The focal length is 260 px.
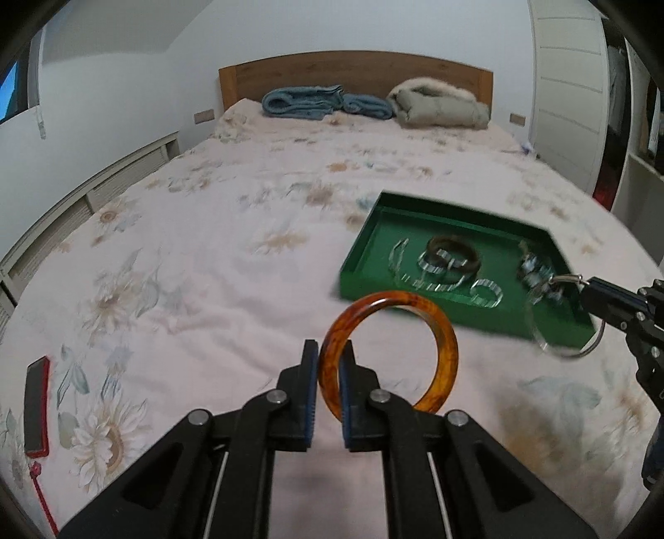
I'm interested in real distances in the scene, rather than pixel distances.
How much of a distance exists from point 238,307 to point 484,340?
0.827 feet

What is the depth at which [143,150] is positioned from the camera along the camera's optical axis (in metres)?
1.166

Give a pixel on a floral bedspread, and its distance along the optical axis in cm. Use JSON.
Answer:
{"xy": [207, 248], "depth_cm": 34.7}

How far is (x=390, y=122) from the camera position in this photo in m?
1.099

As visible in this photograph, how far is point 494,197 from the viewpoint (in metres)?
0.446

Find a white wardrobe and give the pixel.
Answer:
(568, 83)

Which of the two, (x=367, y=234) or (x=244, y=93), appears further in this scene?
(x=244, y=93)

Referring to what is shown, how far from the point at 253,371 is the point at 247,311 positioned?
2.83 inches

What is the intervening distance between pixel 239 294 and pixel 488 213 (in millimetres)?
377

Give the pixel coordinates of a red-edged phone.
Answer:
(36, 406)

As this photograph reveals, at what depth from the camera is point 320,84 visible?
49.70 inches

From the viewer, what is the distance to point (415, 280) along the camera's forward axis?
0.272m

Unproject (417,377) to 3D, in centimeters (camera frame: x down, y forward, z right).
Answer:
(8.1, 18.8, 7.2)

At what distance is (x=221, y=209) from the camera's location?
1.477ft

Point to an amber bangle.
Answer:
(439, 331)

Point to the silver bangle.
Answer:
(564, 353)

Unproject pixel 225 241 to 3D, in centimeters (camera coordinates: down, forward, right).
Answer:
(-5.7, 35.9, -15.6)

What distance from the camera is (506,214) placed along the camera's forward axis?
391mm

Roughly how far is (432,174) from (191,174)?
2.315 ft

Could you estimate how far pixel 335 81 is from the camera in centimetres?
124.8

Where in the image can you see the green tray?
[361,269]

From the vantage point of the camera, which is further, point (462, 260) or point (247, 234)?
point (247, 234)

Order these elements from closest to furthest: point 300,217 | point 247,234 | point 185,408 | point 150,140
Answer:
point 185,408
point 247,234
point 300,217
point 150,140
